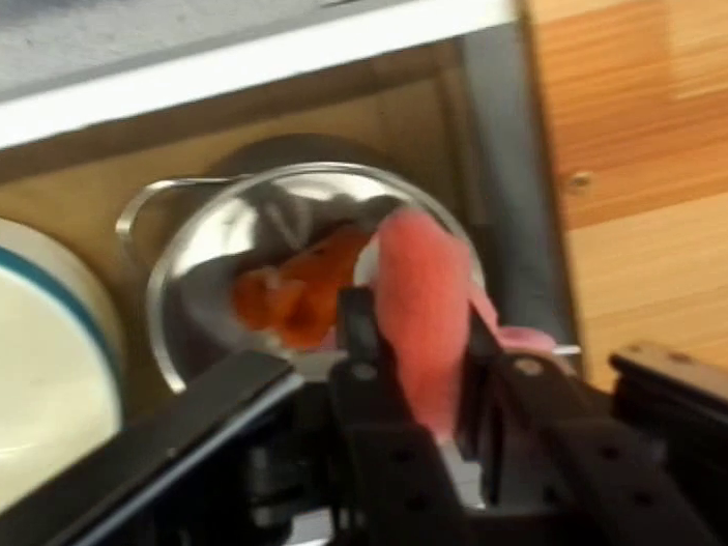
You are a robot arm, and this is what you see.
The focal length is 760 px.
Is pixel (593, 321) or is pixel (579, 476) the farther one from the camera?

pixel (593, 321)

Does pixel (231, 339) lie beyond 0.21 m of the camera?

yes

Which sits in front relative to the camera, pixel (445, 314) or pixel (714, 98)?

pixel (445, 314)

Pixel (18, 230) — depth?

about 0.264 m

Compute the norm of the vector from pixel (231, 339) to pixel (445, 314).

about 0.174 m

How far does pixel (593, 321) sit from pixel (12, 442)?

about 0.222 m

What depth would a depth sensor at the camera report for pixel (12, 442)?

about 0.292 m

